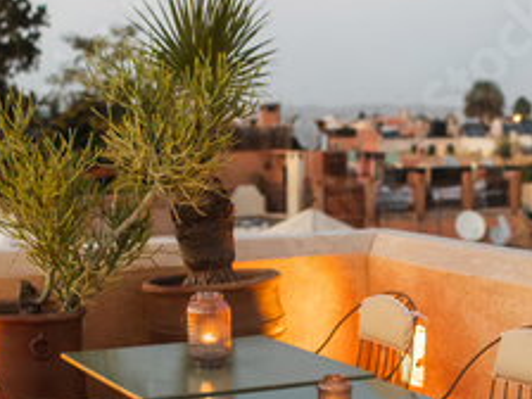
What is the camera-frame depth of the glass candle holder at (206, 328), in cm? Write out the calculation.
Edge pixels: (207, 291), (209, 365)
True size across the line of sight ≈ 24.9 cm
Apparent size = √((209 − 207)² + (365 − 291)²) = 74 px
Focal length ≈ 1160 px
Depth = focal length × true size / apparent size = 1160 × 24.9 / 74 = 390.3 cm
